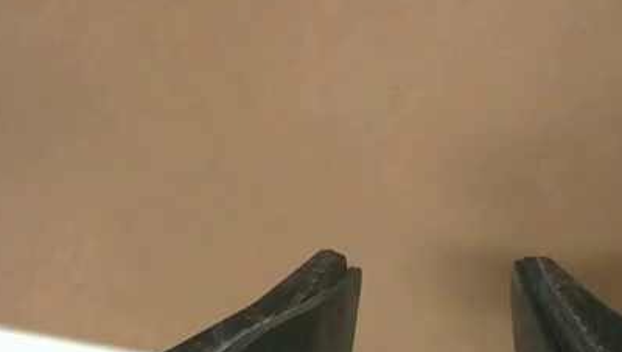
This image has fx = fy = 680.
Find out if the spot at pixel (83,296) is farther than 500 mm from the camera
No.
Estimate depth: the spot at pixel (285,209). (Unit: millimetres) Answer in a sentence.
Relative to the camera, the spot at pixel (285,209) sits at a depth of 229 mm.
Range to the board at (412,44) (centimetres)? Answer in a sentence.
In this image, the depth of the board at (412,44) is roughly 20.3 cm.
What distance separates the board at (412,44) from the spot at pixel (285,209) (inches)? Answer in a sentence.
The spot at pixel (285,209) lies at a distance from the board at (412,44) of about 2.7 in.
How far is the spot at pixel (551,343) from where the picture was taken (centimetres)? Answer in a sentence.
From where the picture was taken, the spot at pixel (551,343) is about 9.3 cm away.
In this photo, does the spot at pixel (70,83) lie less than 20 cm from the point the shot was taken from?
No.
